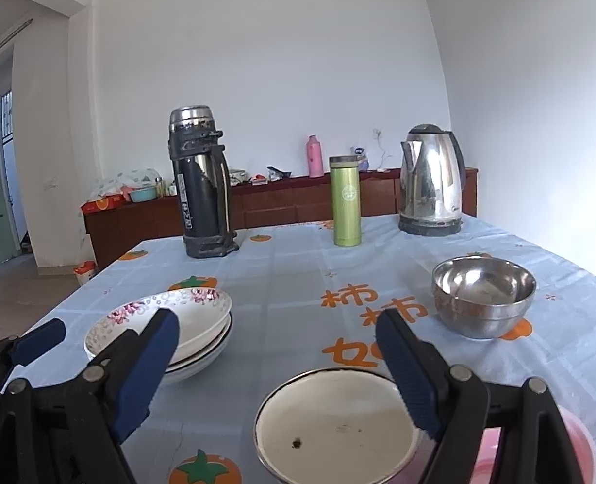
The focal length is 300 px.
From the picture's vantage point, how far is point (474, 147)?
7.130 feet

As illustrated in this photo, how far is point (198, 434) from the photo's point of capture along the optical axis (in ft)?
0.645

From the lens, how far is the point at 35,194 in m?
2.597

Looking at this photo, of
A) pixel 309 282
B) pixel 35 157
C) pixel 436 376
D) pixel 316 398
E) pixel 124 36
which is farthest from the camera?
pixel 35 157

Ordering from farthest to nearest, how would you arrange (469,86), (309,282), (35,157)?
(35,157) > (469,86) > (309,282)

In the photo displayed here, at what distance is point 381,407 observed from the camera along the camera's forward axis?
191mm

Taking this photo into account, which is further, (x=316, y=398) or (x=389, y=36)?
(x=389, y=36)

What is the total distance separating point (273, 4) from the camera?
2147 mm

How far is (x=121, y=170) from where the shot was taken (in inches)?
102.34

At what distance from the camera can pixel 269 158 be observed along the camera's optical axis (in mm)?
2591

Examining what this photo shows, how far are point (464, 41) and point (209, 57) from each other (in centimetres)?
231.7

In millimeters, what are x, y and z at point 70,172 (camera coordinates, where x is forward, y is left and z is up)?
(2533, 2521, 766)

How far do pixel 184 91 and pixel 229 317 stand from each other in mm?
2745

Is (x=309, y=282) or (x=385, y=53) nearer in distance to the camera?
(x=309, y=282)

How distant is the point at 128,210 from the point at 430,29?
3382 mm

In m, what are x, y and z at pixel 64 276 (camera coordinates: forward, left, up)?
(2.803, 2.841, -0.450)

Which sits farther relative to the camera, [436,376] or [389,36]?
[389,36]

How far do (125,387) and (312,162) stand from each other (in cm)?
251.9

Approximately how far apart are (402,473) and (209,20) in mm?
3183

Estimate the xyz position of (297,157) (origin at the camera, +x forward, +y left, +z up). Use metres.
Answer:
(2.590, -0.003, 0.753)

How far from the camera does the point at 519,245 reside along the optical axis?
1.617ft

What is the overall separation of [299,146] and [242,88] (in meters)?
0.757

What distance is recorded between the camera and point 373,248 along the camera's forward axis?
1.923ft
